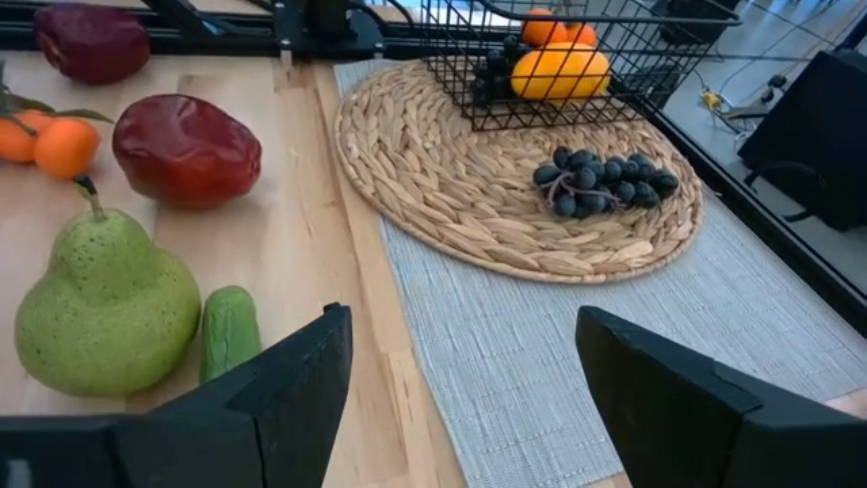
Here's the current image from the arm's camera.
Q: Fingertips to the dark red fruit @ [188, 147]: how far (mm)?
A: About 253 mm.
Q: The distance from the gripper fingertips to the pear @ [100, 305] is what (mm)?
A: 181 mm from the fingertips.
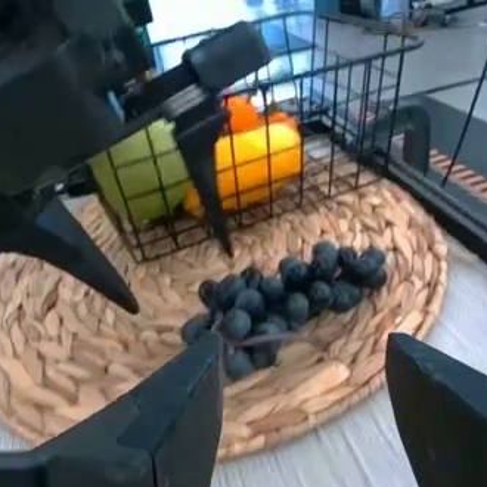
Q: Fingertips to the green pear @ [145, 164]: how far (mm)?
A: About 266 mm.
